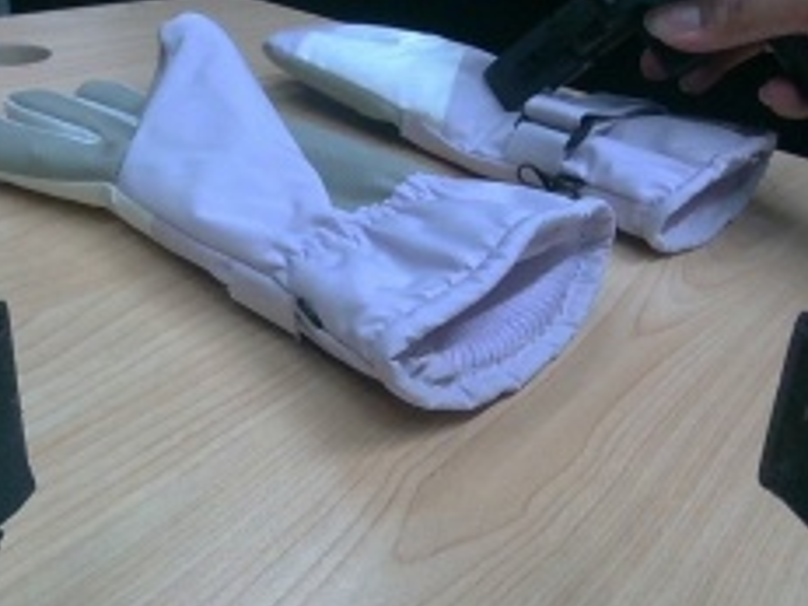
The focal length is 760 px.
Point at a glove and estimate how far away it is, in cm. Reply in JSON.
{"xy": [673, 169], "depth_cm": 29.0}
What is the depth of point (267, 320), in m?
0.234
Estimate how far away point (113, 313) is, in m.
0.230
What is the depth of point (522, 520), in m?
0.173
